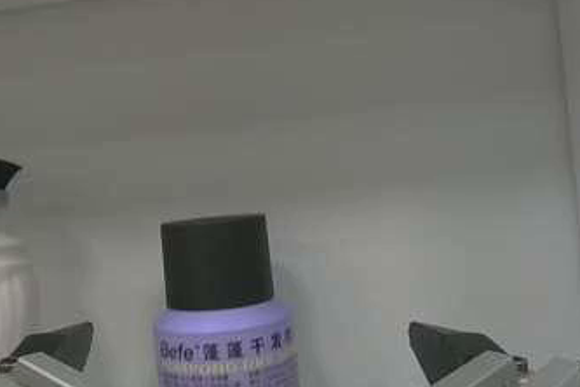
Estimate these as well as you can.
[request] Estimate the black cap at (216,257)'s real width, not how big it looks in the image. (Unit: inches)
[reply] 1.2in
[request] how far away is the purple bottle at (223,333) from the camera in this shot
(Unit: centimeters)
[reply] 19.9cm
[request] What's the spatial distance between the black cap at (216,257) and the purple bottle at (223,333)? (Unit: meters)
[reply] 0.022m
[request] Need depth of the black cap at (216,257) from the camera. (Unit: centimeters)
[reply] 20.3cm
